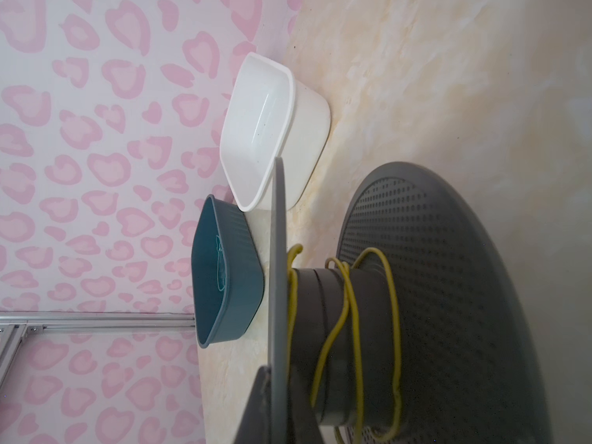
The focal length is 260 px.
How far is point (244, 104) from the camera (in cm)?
46.7
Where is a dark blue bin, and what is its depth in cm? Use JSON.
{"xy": [227, 273], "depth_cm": 35.8}
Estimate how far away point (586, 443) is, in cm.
11.5
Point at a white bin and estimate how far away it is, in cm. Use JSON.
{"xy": [267, 132], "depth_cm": 46.2}
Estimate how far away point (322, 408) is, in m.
0.115
